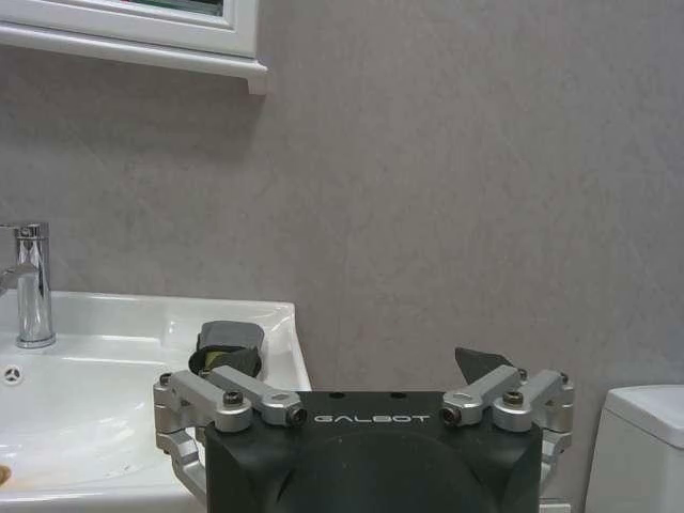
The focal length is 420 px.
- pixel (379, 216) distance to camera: 79.1 centimeters.
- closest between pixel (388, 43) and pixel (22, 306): Pixel (22, 306).
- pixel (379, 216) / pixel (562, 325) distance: 46.7 centimeters.
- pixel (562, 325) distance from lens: 88.2 centimeters.
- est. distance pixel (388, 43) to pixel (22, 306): 74.8 centimeters.
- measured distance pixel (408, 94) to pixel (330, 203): 24.9 centimeters.
